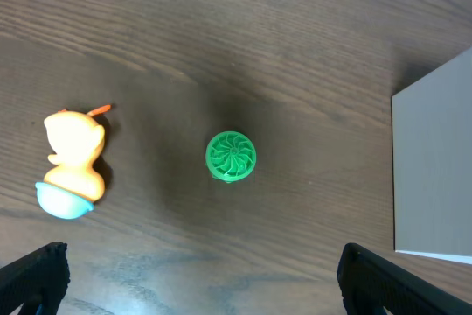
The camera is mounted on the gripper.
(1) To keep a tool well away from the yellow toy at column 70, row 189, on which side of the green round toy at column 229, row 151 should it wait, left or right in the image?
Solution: Right
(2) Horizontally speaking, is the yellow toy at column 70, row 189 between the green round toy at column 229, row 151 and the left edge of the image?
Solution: Yes
